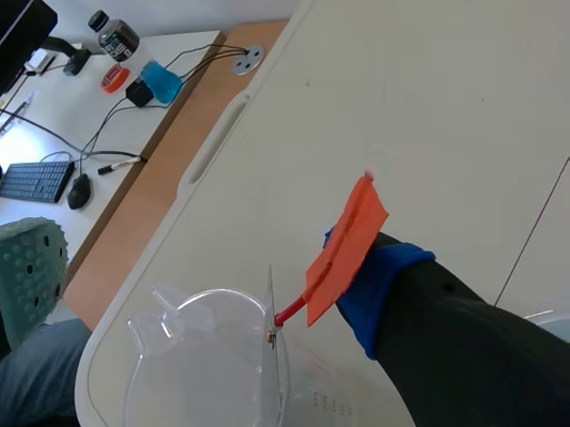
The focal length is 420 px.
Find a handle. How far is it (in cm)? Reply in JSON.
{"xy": [229, 118], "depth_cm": 42.3}
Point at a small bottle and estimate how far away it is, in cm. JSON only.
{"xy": [119, 40], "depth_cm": 80.9}
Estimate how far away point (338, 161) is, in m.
0.316
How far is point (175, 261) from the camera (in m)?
0.368
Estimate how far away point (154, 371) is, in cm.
21.1
